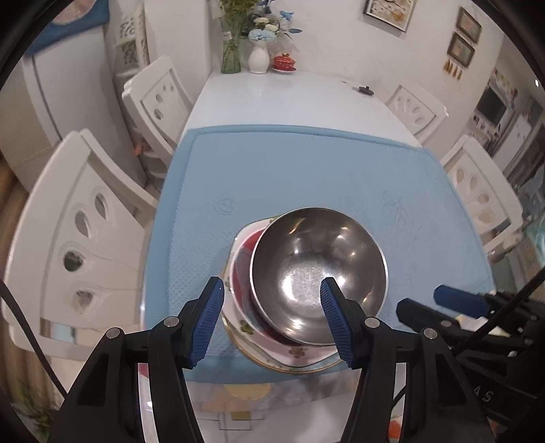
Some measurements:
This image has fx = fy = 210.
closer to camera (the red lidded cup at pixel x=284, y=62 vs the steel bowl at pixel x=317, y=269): the steel bowl
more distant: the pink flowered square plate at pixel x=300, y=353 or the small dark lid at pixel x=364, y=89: the small dark lid
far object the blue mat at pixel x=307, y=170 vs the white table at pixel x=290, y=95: the white table
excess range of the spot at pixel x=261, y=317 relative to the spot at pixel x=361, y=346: 9 cm
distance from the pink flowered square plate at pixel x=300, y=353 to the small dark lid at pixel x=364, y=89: 103 cm
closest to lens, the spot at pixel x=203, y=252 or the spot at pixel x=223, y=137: the spot at pixel x=203, y=252
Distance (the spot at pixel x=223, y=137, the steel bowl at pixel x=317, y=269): 36 cm
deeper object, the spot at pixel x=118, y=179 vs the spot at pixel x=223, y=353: the spot at pixel x=118, y=179
